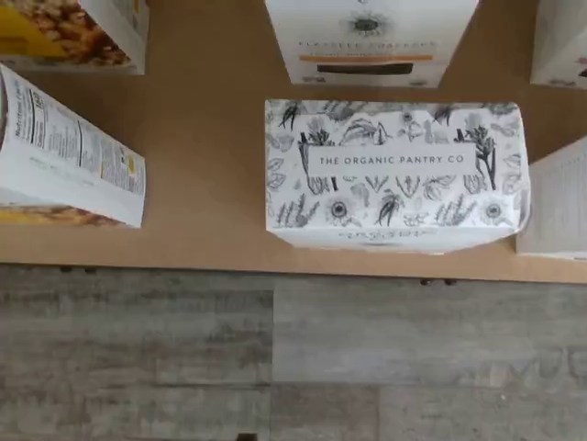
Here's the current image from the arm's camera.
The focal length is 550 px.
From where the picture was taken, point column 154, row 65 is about 0.466 m away.
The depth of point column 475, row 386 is 0.494 m.
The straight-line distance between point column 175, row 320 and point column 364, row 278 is 0.181 m.
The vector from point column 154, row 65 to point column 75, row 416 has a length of 0.325 m.
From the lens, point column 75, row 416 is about 0.515 m away.
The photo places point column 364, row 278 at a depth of 0.511 m.
